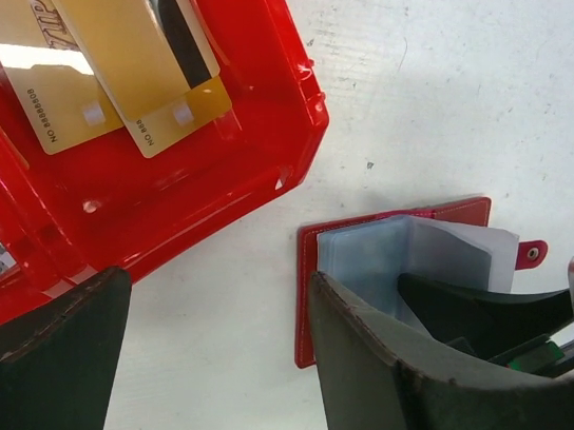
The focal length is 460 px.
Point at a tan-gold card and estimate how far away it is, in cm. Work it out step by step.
Location: (68, 105)
Edge pixels: (3, 66), (69, 30)
Apparent size = √((69 − 3)² + (66 − 30)²) = 75 px
True size ≈ 3.2 cm
Distance from the camera = focal length × true size ÷ apparent size = 460 × 3.2 ÷ 75 = 19.6 cm
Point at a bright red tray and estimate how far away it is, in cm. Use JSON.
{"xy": [93, 208], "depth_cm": 23.6}
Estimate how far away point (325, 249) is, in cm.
29.0
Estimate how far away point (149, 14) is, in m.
0.210
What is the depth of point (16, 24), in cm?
19.3
